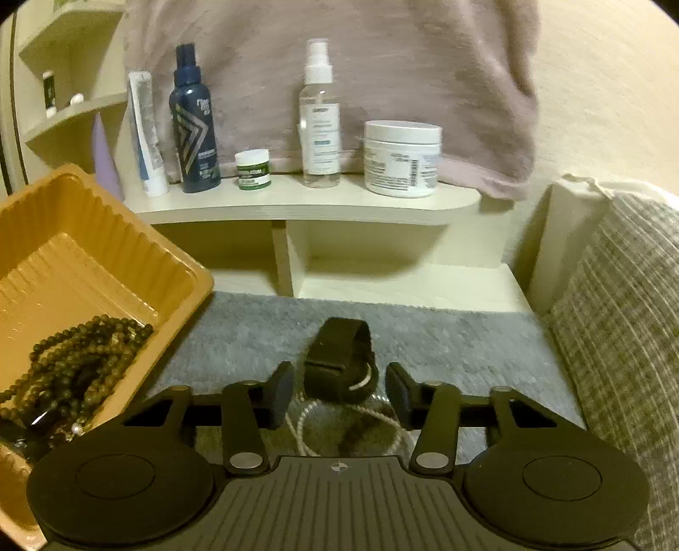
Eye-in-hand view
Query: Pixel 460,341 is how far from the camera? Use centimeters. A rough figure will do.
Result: about 25 centimeters
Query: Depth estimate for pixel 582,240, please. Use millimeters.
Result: about 265 millimeters
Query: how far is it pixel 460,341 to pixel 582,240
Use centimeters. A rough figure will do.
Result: about 19 centimeters
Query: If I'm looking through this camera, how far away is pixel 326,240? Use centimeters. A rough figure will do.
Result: about 36 centimeters
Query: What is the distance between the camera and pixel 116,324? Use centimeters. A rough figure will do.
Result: about 23 centimeters
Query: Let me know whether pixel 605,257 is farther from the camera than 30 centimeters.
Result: no
